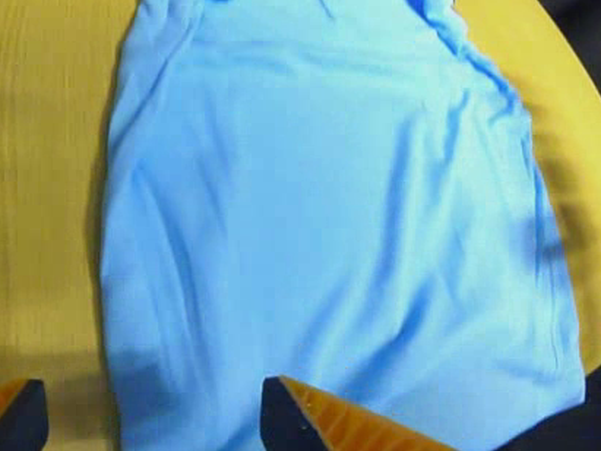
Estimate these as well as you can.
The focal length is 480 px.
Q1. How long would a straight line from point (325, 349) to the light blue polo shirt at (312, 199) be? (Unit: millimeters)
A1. About 84 mm.

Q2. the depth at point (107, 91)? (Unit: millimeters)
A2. About 203 mm.

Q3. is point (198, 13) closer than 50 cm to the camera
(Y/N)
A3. Y.

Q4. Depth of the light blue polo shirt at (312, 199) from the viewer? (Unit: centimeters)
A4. About 23.8 cm.

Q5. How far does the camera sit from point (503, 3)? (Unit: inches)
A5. About 21.7 in.

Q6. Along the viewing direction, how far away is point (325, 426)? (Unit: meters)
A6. About 0.118 m.

